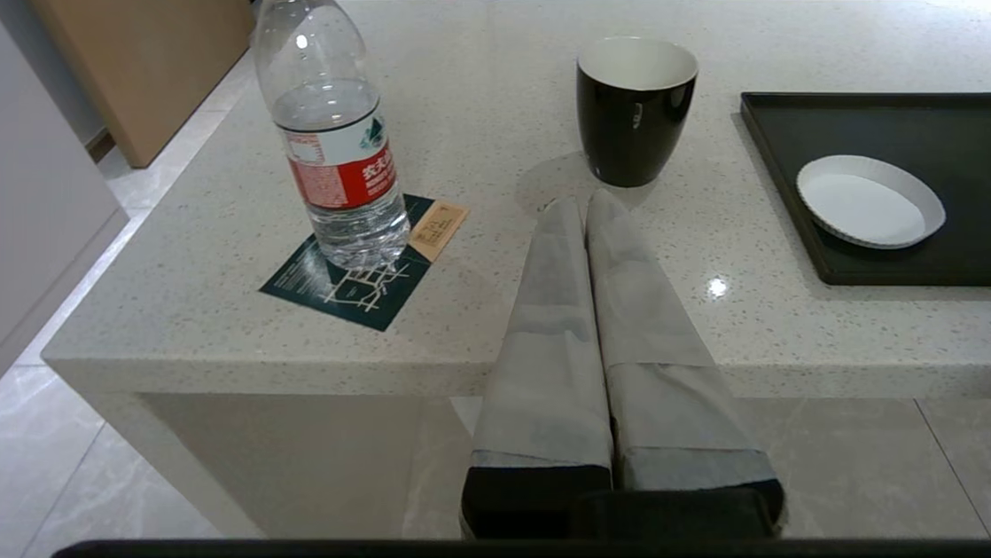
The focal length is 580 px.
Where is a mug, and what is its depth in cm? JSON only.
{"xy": [637, 71], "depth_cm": 47.2}
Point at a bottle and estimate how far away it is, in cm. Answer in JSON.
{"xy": [318, 90], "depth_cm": 31.0}
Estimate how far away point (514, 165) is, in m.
0.496
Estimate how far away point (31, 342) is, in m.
1.264
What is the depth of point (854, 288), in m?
0.393
